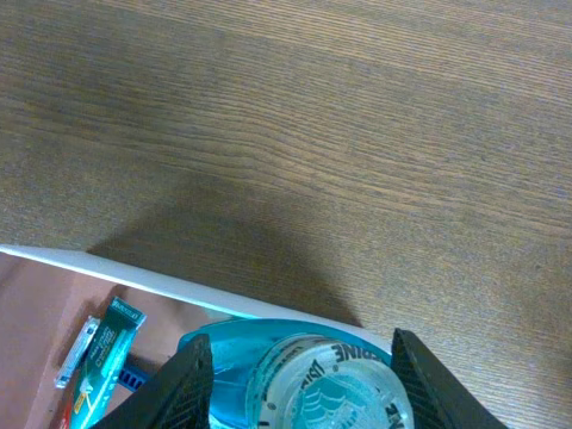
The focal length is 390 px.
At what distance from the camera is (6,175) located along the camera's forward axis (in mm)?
258

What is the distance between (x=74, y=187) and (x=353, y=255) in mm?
193

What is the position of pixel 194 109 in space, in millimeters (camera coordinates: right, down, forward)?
(-64, -74, 271)

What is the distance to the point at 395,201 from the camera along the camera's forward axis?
26.7 centimetres

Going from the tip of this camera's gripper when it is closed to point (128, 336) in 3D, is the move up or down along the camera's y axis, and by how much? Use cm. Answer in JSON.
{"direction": "down", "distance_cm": 3.8}

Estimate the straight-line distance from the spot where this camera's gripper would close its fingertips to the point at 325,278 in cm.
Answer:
16.4

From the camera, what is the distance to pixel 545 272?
0.869 ft

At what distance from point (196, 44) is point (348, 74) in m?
0.113

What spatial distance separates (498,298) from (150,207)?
0.243 m

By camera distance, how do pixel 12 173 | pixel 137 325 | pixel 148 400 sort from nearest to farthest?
pixel 148 400 < pixel 137 325 < pixel 12 173

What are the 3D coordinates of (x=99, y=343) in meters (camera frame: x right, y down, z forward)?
(-0.112, 0.077, 0.231)

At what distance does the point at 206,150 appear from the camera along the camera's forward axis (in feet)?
0.874

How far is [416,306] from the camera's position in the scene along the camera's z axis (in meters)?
0.257

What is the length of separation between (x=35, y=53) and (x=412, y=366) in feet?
1.040

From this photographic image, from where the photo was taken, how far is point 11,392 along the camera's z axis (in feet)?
0.671

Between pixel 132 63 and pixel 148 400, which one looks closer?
pixel 148 400

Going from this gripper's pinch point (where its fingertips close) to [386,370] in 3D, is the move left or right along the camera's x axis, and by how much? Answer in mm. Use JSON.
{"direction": "right", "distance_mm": 22}

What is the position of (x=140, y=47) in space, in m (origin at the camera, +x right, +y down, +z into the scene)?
(-0.105, -0.120, 0.276)

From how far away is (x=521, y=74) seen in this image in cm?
28.8

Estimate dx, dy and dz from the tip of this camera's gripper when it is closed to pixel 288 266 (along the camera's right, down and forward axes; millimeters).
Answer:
(2, 0, 162)

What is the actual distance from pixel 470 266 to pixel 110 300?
23.9 centimetres

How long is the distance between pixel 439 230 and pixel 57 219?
257 millimetres

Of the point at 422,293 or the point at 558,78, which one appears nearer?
the point at 422,293

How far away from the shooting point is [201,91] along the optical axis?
0.273 m

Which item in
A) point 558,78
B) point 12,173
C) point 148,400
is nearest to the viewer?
point 148,400

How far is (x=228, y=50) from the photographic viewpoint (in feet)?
0.916

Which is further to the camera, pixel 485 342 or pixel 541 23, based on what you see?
pixel 541 23
